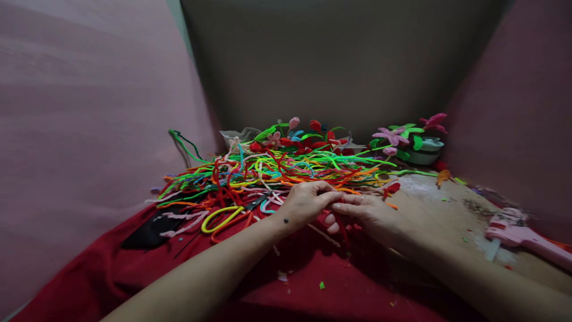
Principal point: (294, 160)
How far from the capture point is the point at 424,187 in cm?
35.0

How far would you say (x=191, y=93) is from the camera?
0.418m

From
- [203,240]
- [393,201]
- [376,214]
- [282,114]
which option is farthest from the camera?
[282,114]

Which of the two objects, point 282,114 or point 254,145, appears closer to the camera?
point 254,145

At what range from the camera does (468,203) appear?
0.302 metres

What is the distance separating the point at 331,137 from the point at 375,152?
16.9cm

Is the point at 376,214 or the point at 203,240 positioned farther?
the point at 203,240

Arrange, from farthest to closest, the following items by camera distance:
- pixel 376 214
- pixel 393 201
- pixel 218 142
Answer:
pixel 218 142
pixel 393 201
pixel 376 214

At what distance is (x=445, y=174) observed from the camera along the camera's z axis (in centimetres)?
38.6

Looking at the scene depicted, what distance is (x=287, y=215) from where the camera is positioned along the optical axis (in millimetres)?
190

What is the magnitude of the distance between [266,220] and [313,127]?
1.161 feet

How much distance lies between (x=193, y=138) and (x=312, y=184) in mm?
422

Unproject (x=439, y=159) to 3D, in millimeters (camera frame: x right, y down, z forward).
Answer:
(432, -3, 421)

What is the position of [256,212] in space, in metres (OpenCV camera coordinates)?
(-0.079, 0.149, 0.306)

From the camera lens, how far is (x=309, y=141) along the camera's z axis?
45.4 cm

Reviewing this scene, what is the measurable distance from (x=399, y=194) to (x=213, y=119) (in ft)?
2.144

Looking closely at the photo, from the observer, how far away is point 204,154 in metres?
0.478

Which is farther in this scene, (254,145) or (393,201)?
(254,145)

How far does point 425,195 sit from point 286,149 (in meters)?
0.392

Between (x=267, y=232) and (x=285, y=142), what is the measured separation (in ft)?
0.978

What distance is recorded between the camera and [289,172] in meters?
0.380

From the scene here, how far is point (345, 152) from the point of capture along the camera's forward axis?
18.43 inches

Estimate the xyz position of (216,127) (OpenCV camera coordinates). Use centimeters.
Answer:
(-29.1, -16.9, 53.9)
